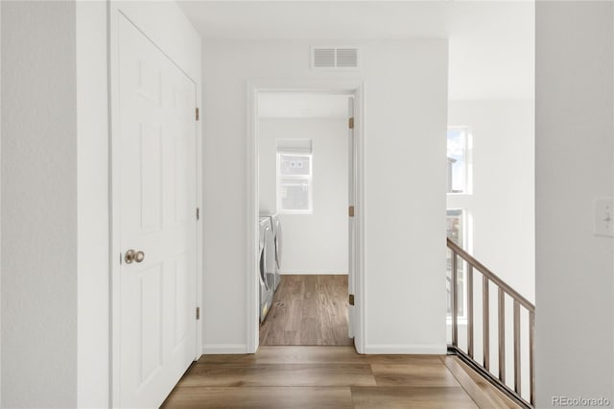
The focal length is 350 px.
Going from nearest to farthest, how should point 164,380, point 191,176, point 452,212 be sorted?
point 164,380, point 191,176, point 452,212

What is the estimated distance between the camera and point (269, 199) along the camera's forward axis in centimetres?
500

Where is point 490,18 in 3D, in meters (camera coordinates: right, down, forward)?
(1.20, -1.21, 2.28)

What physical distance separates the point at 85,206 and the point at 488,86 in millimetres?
3807

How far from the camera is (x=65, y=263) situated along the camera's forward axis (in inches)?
48.2

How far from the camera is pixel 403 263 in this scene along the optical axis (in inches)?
101

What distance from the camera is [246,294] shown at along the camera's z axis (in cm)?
255

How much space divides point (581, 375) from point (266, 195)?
424cm

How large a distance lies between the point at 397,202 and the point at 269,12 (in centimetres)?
153

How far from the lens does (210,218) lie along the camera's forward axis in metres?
2.54

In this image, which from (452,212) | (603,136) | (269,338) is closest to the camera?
(603,136)

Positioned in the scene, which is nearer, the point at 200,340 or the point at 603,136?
the point at 603,136

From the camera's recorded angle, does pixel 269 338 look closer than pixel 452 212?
Yes

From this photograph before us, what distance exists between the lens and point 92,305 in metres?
1.34

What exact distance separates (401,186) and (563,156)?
4.69 feet

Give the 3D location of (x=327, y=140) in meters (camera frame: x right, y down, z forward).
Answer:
(0.30, -0.92, 5.07)

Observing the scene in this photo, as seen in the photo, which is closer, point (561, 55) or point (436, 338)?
point (561, 55)

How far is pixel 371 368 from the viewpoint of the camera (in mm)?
2352

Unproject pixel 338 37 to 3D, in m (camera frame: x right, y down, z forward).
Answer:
(0.22, -1.20, 2.51)

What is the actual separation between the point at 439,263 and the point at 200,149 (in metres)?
1.91

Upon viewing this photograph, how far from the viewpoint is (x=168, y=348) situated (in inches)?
79.4

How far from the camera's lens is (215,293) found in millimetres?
2551

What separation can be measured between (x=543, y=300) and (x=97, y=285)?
5.46ft
